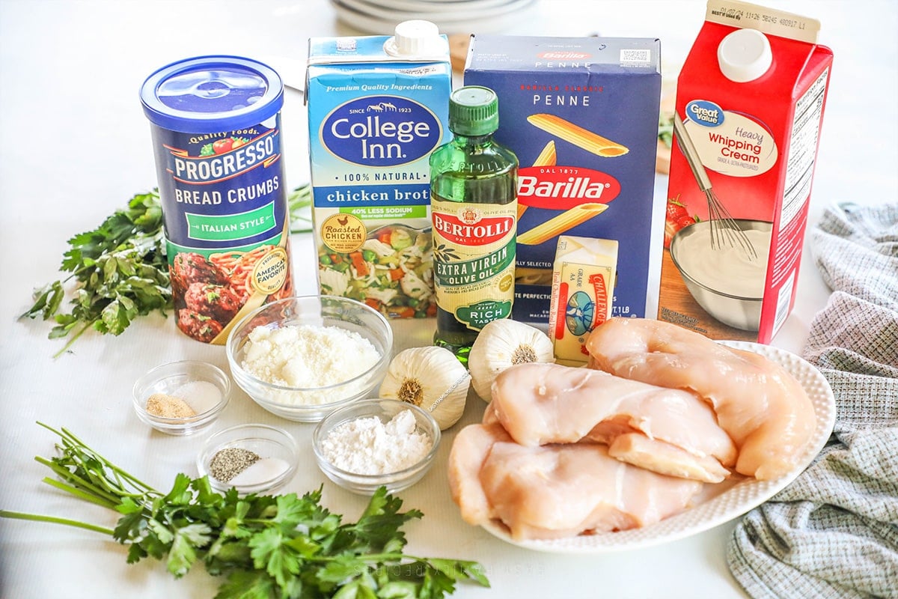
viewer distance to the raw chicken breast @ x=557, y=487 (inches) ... 34.1
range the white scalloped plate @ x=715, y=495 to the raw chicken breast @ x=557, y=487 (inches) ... 4.1
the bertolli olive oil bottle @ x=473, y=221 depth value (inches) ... 38.6
